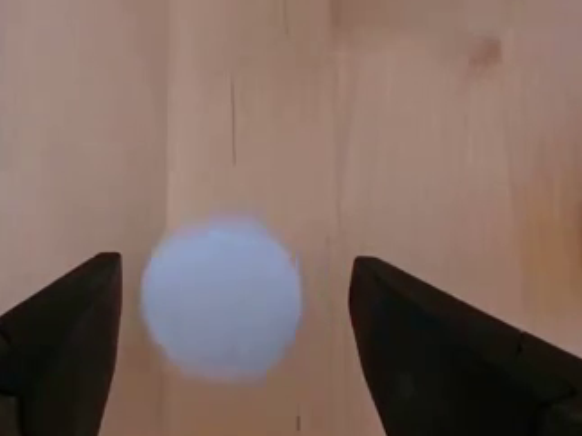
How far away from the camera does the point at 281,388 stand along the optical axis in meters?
0.155

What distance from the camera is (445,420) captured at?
80 mm

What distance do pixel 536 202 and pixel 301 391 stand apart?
0.083 meters

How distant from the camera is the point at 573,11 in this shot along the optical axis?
0.186 metres

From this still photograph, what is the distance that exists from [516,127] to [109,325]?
133mm

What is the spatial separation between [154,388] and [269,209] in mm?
56

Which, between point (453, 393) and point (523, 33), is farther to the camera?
point (523, 33)

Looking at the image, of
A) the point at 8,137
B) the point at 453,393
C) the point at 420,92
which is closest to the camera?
the point at 453,393

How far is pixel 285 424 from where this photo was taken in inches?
6.06

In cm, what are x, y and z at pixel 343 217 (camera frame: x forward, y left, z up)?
(16.5, -1.3, 0.0)

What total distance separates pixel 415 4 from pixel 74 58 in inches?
4.01

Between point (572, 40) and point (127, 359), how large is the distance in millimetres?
157

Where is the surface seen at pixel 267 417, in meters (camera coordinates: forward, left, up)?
(0.153, 0.007, -0.051)

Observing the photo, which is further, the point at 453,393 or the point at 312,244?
the point at 312,244

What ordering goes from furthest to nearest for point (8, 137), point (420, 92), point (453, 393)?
1. point (420, 92)
2. point (8, 137)
3. point (453, 393)

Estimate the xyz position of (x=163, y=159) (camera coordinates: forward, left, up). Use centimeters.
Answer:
(15.9, 3.6, 1.6)

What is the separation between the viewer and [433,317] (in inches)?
3.27

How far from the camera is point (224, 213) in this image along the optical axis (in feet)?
0.523

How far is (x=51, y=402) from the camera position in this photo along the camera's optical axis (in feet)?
0.207

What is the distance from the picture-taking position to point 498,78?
7.03 inches

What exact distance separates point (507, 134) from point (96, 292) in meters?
0.133

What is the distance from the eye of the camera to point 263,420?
0.502 ft

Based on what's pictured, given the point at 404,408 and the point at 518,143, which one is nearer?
the point at 404,408
